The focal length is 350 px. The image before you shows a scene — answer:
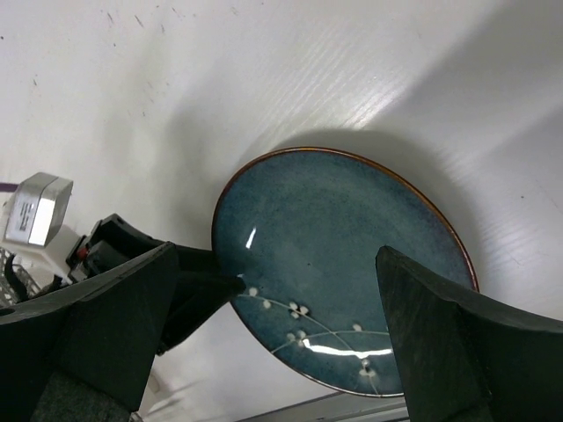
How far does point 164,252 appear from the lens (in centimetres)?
13.4

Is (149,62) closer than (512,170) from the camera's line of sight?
No

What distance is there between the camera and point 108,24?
0.308 meters

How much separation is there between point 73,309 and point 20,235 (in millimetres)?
192

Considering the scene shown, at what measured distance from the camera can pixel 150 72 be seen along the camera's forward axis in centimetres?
30.4

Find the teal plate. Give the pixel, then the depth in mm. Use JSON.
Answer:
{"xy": [343, 255], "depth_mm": 261}

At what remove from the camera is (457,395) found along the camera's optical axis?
7.7cm

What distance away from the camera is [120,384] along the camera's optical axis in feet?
0.329

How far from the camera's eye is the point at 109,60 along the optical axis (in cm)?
32.5

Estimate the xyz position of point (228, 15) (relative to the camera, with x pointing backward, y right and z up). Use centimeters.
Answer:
(-24.5, -4.4, 13.8)

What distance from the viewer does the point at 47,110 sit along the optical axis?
0.412 metres

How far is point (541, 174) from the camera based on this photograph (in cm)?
18.6

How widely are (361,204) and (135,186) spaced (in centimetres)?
26.6

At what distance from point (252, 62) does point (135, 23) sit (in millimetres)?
124

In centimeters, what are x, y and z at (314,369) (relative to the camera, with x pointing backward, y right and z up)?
(-30.7, 2.3, -14.4)

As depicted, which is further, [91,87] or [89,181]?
[89,181]

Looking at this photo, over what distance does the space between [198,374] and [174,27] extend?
0.420 meters

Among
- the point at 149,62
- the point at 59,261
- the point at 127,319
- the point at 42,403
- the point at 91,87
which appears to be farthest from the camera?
the point at 91,87
